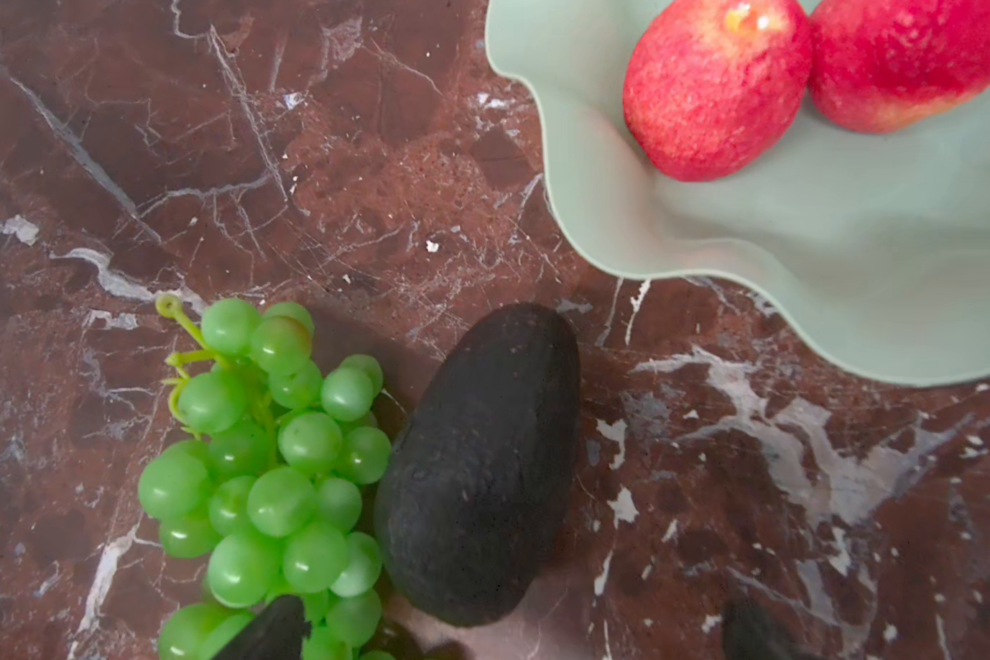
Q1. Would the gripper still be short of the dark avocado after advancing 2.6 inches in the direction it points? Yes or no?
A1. No.

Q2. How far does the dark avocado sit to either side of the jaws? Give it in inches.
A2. 0.2 inches to the left.

